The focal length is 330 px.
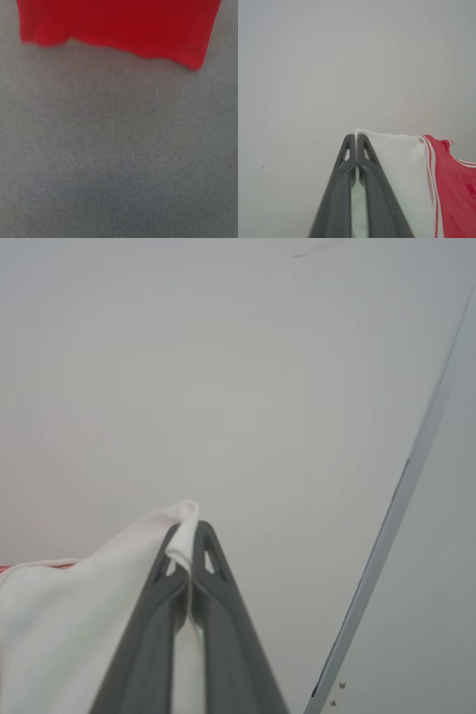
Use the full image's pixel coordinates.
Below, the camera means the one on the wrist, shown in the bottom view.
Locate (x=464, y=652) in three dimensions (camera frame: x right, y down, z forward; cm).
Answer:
(35.1, 27.6, 55.3)

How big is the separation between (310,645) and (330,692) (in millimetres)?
189

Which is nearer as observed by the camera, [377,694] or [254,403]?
[254,403]

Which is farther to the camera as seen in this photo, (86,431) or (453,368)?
(453,368)

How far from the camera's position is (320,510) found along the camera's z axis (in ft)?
1.265

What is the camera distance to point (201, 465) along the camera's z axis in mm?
355

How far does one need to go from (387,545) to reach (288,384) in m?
0.283

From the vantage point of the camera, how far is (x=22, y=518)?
1.093ft

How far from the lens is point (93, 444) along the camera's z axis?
0.331 metres

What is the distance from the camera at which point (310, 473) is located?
37.5 centimetres

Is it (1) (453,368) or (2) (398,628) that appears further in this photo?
(2) (398,628)

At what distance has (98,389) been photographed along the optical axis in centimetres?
33.1

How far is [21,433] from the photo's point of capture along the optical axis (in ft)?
1.032

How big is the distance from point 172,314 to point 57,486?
0.764 ft

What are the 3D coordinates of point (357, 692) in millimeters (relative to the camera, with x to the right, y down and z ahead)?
(190, 350, 551)

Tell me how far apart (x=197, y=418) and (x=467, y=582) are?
0.468m

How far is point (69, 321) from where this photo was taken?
1.080ft
